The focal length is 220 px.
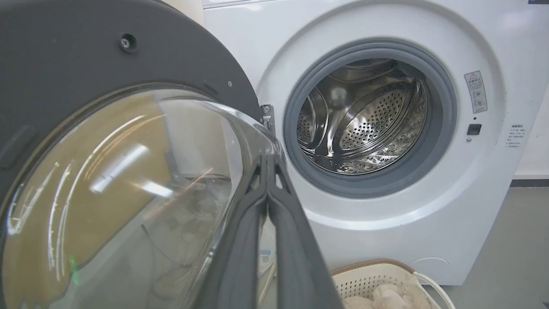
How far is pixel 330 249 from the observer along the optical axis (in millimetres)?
573

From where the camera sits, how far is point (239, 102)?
1.069 ft

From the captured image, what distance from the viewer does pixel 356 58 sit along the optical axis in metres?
0.382

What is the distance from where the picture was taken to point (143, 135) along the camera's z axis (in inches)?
7.95

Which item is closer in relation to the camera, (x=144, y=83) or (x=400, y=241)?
(x=144, y=83)

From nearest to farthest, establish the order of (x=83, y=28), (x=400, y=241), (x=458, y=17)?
(x=83, y=28) < (x=458, y=17) < (x=400, y=241)

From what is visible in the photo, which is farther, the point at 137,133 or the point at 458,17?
the point at 458,17

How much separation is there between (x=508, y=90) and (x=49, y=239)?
2.083ft

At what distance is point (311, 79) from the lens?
16.05 inches

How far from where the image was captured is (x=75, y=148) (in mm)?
164

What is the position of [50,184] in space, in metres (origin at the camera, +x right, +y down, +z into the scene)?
(-0.169, 0.023, 0.155)

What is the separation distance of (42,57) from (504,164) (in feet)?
2.221

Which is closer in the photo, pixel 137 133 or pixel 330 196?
pixel 137 133

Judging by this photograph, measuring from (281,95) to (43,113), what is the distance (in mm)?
352

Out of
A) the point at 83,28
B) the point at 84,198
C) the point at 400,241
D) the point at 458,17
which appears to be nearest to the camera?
the point at 83,28

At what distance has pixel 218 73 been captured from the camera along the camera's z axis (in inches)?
10.92

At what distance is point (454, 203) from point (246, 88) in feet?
1.653

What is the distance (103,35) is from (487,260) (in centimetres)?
104.3

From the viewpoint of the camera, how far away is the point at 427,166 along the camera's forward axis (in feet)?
1.504

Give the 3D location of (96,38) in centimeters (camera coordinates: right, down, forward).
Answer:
(-13.7, -8.9, 15.6)

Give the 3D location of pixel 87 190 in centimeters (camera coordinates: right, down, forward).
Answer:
(-15.6, 3.0, 17.4)

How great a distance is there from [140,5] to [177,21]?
4.0cm

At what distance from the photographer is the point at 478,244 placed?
0.508 m
